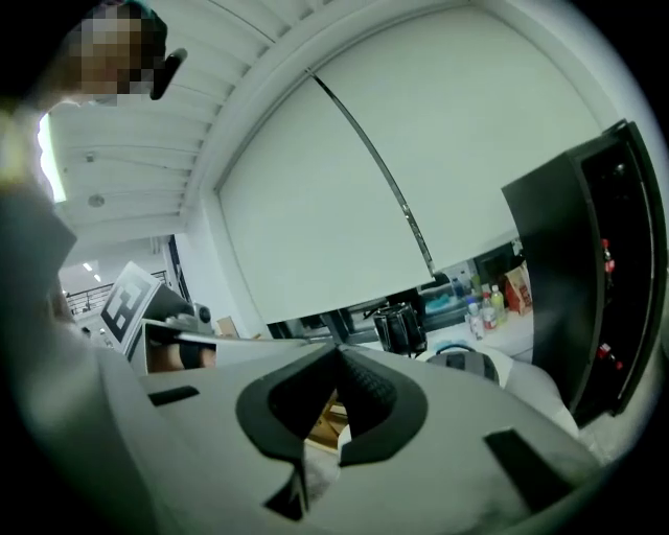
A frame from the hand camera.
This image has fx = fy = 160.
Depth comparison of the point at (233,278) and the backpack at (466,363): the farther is the point at (233,278).
